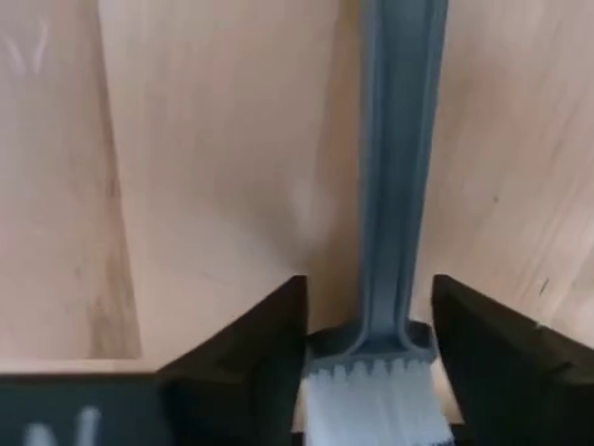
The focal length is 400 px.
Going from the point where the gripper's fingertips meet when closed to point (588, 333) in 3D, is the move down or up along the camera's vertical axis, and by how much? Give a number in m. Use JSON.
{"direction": "down", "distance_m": 0.025}

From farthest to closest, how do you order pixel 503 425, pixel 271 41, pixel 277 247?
pixel 277 247 → pixel 271 41 → pixel 503 425

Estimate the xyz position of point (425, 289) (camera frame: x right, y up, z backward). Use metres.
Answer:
(0.042, -0.022, -0.128)

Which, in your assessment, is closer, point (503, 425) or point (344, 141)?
point (503, 425)

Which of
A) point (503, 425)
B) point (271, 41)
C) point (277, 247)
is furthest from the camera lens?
point (277, 247)

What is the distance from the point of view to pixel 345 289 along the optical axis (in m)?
0.125

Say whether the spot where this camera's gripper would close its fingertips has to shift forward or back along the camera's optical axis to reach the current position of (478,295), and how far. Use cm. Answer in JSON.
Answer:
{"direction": "back", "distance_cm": 2.1}

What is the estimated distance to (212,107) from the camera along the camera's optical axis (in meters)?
0.094

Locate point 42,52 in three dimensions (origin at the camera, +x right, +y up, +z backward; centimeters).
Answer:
(-5.1, 3.4, -8.6)

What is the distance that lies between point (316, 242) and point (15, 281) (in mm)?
81

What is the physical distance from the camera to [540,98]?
0.323 feet

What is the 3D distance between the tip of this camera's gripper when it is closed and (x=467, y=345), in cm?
3.1

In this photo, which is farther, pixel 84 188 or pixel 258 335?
pixel 84 188

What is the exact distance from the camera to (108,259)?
0.113 m

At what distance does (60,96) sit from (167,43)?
2.6cm

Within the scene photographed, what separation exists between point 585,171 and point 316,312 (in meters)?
0.093

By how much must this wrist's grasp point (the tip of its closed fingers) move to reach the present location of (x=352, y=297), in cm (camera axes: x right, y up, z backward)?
(-0.3, -0.4, -1.8)

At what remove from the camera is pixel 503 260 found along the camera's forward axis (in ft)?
0.413

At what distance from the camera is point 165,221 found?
0.108m

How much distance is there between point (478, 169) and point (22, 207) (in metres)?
0.117

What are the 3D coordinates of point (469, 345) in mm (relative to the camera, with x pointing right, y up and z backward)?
(36, -25, -80)

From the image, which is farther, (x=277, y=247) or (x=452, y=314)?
(x=277, y=247)

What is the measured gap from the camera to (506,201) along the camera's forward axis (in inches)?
4.49

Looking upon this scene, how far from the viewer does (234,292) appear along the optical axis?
0.402 ft

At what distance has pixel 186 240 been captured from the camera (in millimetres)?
112

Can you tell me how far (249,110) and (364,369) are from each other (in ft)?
0.229
